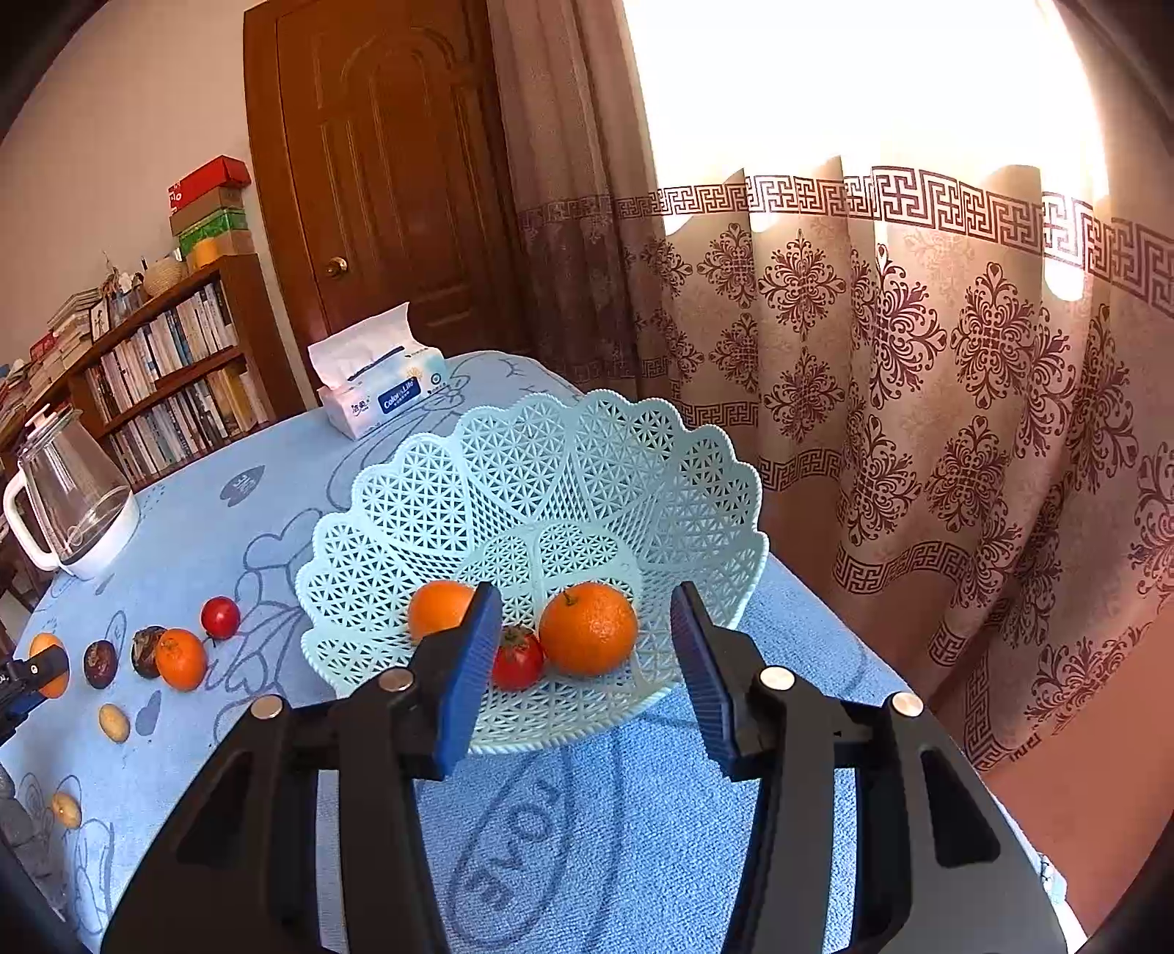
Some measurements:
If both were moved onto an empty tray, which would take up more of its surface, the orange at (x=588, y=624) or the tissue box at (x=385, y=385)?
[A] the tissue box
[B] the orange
[A]
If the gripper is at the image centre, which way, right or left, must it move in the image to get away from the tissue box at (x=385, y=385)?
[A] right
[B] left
[A]
